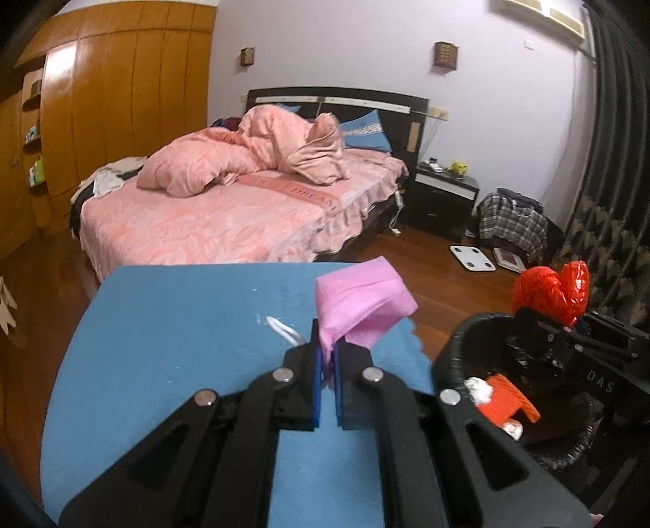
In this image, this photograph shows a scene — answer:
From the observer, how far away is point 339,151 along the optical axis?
1.131 m

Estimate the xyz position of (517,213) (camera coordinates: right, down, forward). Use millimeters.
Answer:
(1467, -409, 1469)

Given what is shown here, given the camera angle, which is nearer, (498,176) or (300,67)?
(498,176)

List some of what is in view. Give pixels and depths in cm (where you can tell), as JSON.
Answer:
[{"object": "bin", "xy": [467, 345], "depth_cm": 36.1}, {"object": "white scale", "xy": [473, 258], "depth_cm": 157.3}, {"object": "dark nightstand", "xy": [443, 199], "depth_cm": 164.4}, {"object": "red bag", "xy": [549, 291]}, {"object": "blue-covered table", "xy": [183, 345], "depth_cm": 30.3}, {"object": "plaid bag", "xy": [512, 219], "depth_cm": 151.2}]

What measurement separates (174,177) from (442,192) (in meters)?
1.670

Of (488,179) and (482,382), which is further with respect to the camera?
(488,179)

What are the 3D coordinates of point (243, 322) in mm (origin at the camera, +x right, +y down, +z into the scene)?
(-125, 83, 354)

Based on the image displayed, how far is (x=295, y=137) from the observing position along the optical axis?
42.60 inches

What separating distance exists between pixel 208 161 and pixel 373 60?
1842mm

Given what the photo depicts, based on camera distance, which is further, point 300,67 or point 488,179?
point 300,67

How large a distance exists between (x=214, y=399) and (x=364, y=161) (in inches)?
68.74

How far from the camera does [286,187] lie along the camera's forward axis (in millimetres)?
996

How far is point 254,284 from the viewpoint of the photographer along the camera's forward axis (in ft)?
1.404

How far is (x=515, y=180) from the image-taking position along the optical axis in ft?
5.098

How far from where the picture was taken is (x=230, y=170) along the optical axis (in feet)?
3.279

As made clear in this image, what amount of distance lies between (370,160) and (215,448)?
5.908ft

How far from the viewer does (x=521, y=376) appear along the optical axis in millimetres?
373

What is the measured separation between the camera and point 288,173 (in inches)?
45.64
